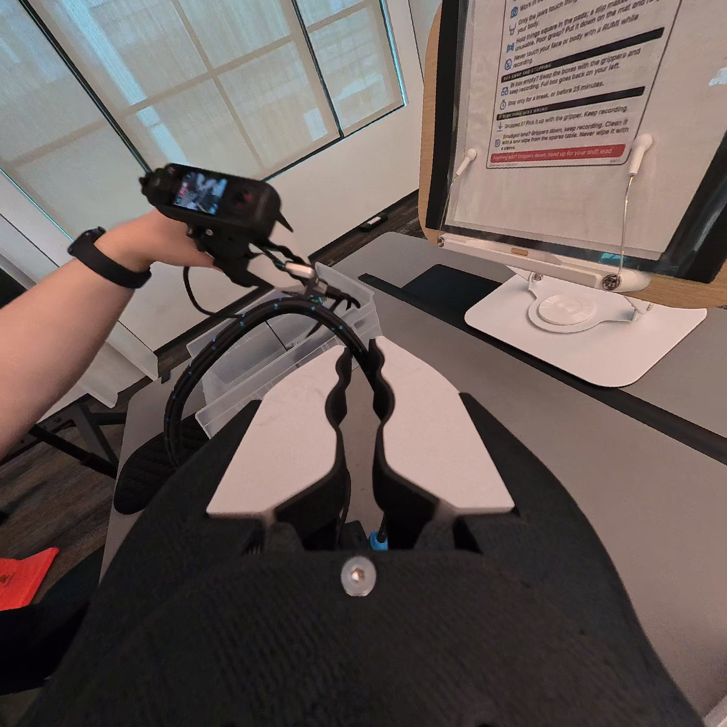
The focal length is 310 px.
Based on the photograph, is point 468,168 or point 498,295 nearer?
point 468,168

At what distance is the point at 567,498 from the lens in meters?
0.066

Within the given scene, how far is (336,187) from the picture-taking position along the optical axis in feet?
9.315

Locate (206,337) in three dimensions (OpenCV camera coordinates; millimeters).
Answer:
(-269, -45, 524)

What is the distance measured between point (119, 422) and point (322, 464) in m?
2.078

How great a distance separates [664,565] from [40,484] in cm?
288.0

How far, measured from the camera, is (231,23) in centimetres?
210.3

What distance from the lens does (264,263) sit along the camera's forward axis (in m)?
0.347

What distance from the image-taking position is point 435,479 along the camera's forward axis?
7.0cm

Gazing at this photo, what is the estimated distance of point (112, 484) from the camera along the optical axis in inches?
65.85

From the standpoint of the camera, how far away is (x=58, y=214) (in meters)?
2.089

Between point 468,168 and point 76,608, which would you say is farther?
point 76,608

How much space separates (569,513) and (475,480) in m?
0.019

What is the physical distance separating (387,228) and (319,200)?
2.234 ft

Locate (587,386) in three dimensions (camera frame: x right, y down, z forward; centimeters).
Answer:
(24.0, 2.5, 32.7)

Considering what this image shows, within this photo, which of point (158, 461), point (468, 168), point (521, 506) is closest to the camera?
point (521, 506)

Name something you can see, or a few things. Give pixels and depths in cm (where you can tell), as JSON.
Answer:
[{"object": "black braided cable", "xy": [242, 323]}, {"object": "white stand", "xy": [582, 315], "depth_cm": 38.1}, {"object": "bin", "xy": [274, 353]}, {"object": "switch", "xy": [301, 270], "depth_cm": 38.2}, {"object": "grey table", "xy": [598, 470], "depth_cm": 26.9}]

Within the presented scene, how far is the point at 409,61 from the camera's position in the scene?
2.677 meters
